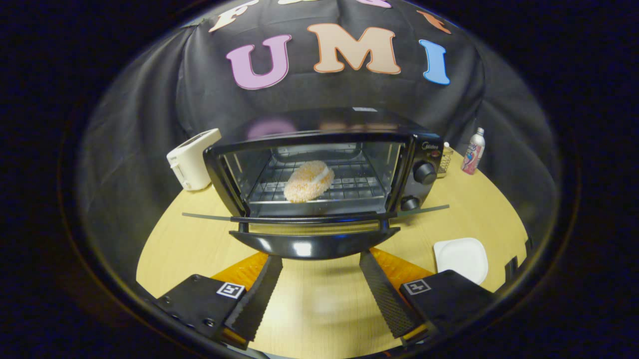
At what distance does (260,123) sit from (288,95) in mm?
393

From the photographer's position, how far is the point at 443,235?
0.832 feet

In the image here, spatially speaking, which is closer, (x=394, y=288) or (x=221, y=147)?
(x=394, y=288)

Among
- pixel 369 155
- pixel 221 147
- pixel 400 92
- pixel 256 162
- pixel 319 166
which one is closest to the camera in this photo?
pixel 221 147

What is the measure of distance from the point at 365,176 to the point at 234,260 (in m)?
0.33

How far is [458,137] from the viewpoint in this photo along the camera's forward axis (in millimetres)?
624

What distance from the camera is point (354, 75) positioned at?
472 mm

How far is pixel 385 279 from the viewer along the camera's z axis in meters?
0.08

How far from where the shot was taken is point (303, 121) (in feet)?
0.78

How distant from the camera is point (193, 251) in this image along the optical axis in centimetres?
23.9

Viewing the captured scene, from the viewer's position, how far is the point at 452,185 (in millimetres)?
378

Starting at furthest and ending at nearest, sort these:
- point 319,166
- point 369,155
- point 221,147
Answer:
1. point 369,155
2. point 319,166
3. point 221,147

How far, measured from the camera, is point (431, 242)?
245mm

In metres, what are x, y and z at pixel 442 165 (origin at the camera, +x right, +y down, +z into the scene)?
(0.355, -0.071, 0.392)

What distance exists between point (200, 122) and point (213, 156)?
67.3 centimetres

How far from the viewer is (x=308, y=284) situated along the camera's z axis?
203mm

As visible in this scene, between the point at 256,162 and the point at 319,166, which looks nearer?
the point at 319,166

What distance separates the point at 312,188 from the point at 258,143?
0.10 m

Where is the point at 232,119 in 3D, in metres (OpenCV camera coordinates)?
(-0.400, -0.337, 0.590)

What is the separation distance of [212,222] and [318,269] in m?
0.27

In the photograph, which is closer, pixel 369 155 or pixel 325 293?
pixel 325 293

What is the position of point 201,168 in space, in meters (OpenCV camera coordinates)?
(-0.370, -0.060, 0.398)

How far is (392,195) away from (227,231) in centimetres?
32.7
